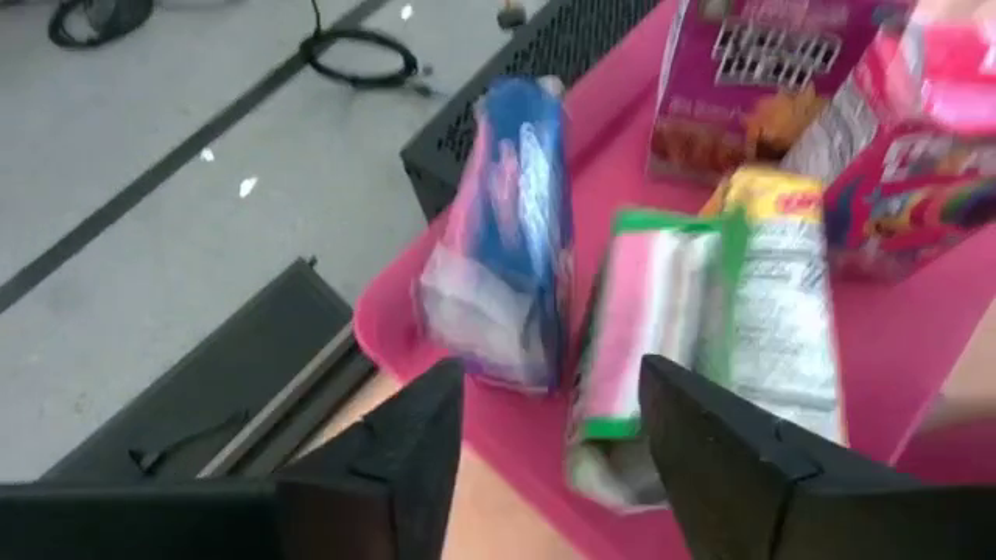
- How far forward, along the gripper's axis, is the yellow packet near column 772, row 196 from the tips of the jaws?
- Roughly 0.089 m.
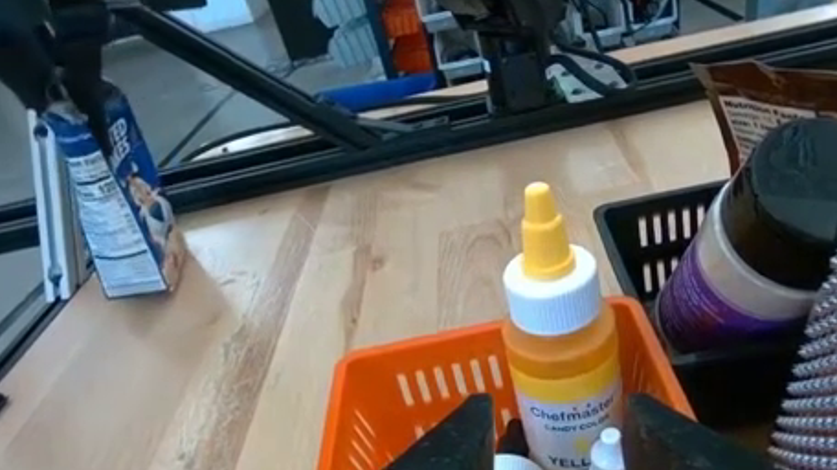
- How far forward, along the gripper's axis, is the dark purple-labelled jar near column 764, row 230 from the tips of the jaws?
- Roughly 0.064 m.
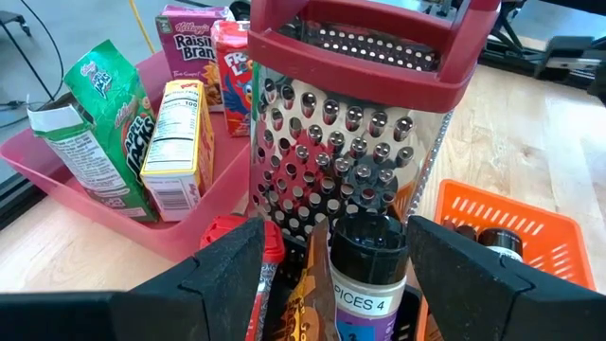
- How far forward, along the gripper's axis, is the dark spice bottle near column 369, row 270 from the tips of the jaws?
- Roughly 0.036 m.
